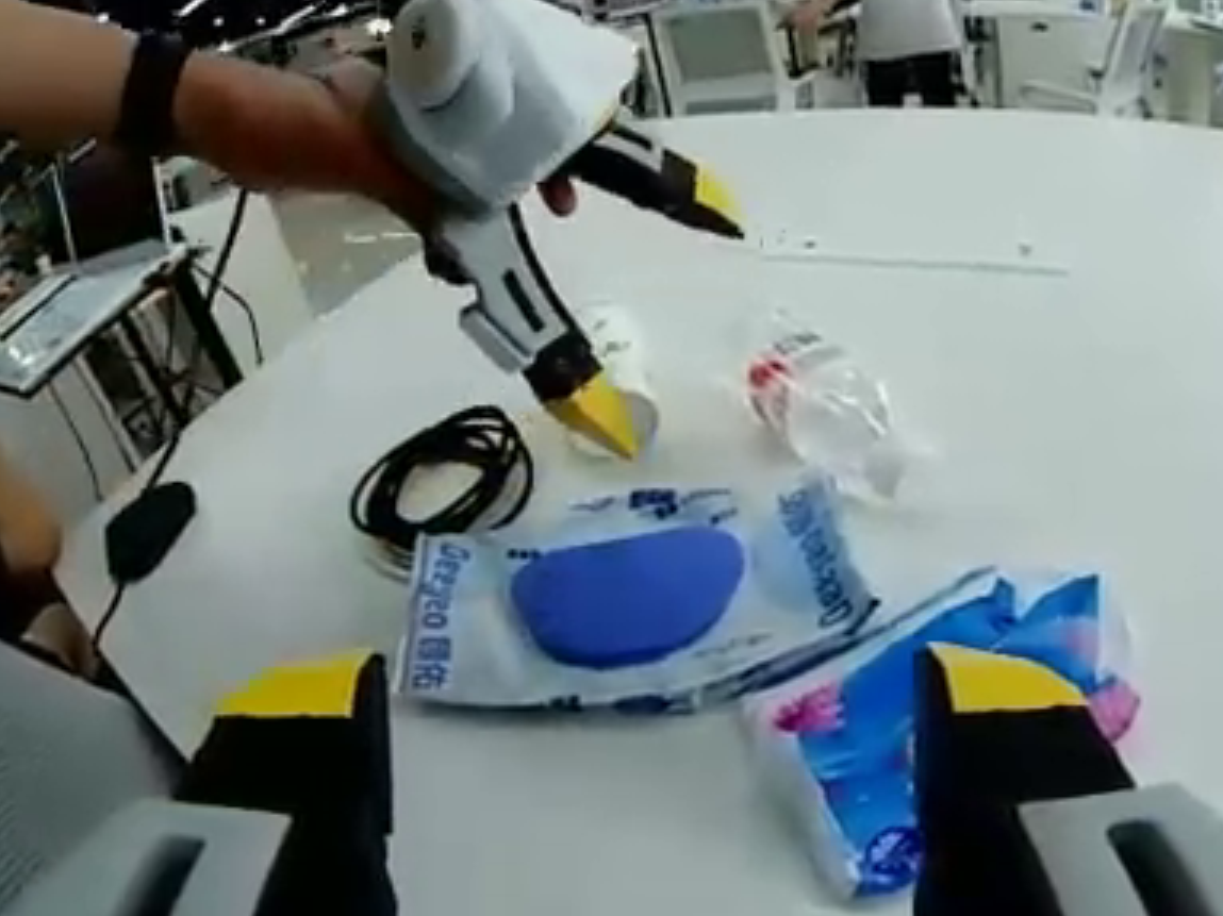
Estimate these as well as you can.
The wipes packet at (777, 601) is bigger than the bottle at (812, 394) in real life: false or true?
a: true
b: false
Answer:
a
If you push the bottle at (812, 394) toward the centre of the photo, on which side of it are you, right or left?
a: left
b: right
Answer:
b
Relative to the bottle at (812, 394), is steering to the right a move away from or toward it?
a: away from
b: toward
Answer:
b
If a sorter got both items wrong, which would it have put in the 'small' bin: the wipes packet at (777, 601) or the bottle at (812, 394)?
a: the wipes packet
b: the bottle
Answer:
a
